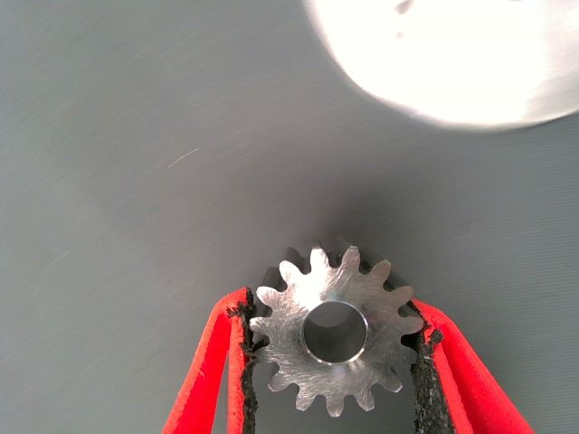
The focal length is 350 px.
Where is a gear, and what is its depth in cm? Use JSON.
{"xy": [338, 374], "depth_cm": 8.2}
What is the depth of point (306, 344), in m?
0.08
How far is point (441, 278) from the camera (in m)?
0.13
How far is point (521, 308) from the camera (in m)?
0.13
